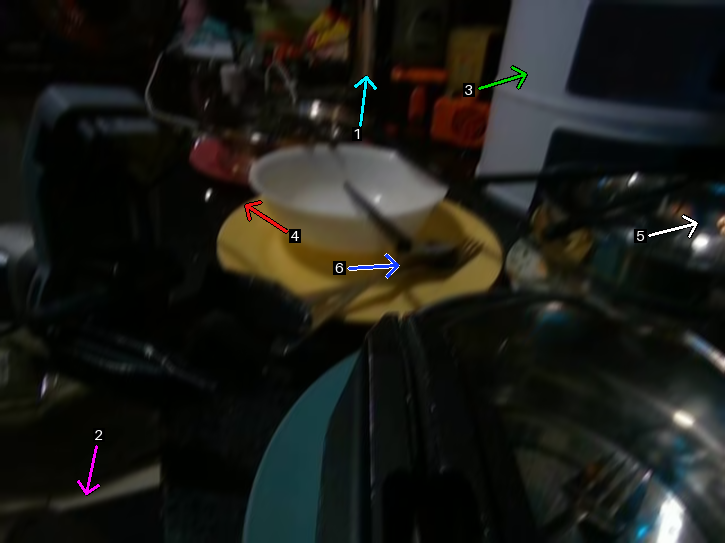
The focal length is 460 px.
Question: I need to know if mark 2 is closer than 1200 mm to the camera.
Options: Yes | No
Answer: Yes

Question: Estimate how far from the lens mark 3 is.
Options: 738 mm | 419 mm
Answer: 419 mm

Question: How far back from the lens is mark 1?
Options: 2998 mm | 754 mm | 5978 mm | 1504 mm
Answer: 754 mm

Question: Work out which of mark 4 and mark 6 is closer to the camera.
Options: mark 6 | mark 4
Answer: mark 6

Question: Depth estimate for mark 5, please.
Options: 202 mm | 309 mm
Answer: 309 mm

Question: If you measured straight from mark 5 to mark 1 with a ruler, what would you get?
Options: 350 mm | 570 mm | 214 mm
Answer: 570 mm

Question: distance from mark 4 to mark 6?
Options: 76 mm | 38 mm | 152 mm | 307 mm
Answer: 152 mm

